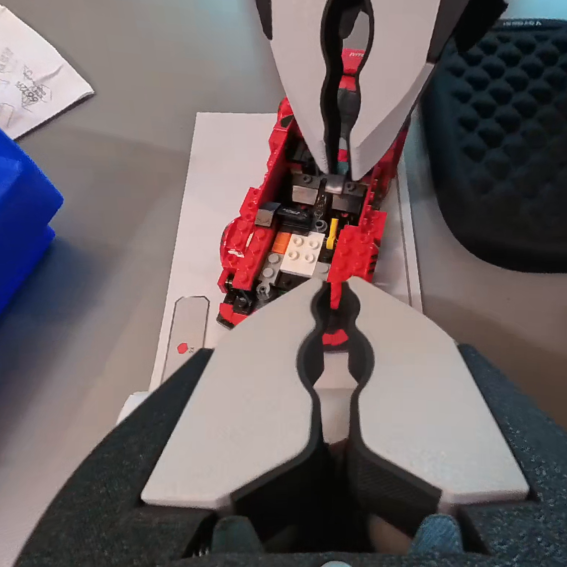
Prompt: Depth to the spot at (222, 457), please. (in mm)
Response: 71 mm.

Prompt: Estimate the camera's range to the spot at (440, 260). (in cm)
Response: 20.0 cm.

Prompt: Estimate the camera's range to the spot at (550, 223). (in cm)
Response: 18.2 cm.

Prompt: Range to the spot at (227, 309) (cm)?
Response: 19.2 cm.

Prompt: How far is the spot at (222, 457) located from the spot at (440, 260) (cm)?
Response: 16.5 cm.

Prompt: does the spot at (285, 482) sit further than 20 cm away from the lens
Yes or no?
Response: No.

